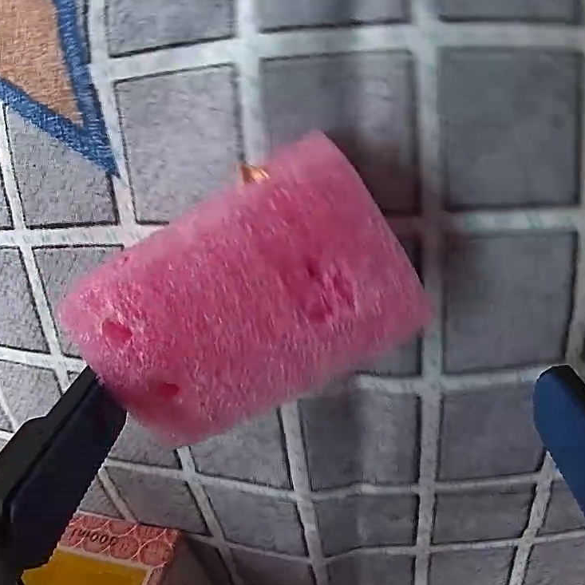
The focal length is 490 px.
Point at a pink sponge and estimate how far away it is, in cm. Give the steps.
Location: (284, 279)
Edge pixels: (187, 213), (300, 393)
Apparent span = sqrt((300 - 187)^2 + (393 - 213)^2) = 213 px
True span ≈ 4.5 cm
Distance = focal length * true span / apparent span = 490 * 4.5 / 213 = 10.4 cm
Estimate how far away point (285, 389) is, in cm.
10.1
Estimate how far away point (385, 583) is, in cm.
16.3
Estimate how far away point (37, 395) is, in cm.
14.5
